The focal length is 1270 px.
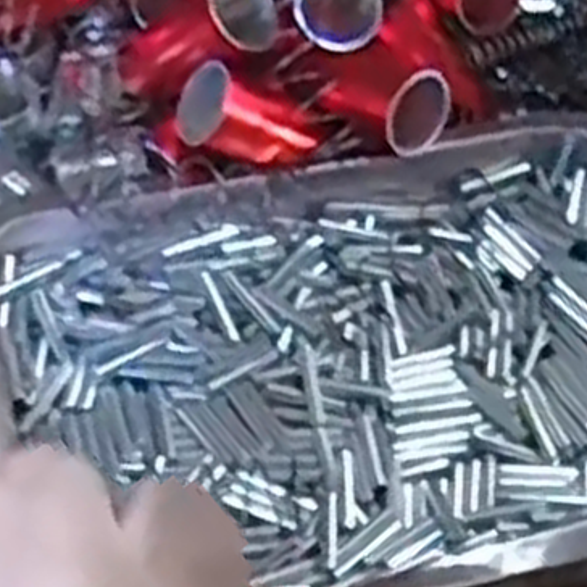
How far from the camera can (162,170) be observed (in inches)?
18.46

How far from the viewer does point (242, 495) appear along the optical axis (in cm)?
40.1

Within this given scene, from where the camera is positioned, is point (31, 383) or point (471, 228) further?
point (471, 228)

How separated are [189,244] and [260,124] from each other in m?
0.050

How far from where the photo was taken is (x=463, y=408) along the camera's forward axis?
0.430 m

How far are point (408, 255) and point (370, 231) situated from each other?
0.017 metres

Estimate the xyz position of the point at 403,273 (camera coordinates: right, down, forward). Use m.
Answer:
(0.040, -0.007, 0.458)

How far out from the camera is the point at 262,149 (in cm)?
46.7

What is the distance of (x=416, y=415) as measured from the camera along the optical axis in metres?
0.429

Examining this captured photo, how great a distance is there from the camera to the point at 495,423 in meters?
0.427

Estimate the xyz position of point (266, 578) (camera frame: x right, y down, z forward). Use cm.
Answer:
(-0.8, 8.7, 38.6)

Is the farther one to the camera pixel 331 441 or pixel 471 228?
pixel 471 228

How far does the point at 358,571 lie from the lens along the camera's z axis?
0.391 meters

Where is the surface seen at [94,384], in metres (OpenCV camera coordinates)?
(-0.067, 0.031, 0.432)

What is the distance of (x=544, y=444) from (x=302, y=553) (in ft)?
0.303

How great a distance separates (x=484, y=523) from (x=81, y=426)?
0.444 ft

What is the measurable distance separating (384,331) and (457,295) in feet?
0.102

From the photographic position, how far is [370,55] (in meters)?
0.481

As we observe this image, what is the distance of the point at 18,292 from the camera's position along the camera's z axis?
439mm

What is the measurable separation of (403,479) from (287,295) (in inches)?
3.12
